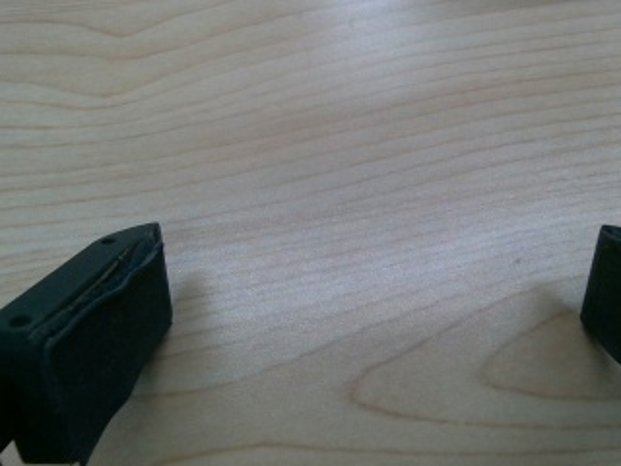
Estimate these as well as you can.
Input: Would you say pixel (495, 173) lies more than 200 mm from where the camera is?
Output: No
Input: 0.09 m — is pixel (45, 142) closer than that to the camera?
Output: No
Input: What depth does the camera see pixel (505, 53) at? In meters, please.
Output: 0.128 m
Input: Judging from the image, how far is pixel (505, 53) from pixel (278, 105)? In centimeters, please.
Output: 7.3 cm
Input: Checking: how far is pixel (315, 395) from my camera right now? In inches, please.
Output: 3.6 in
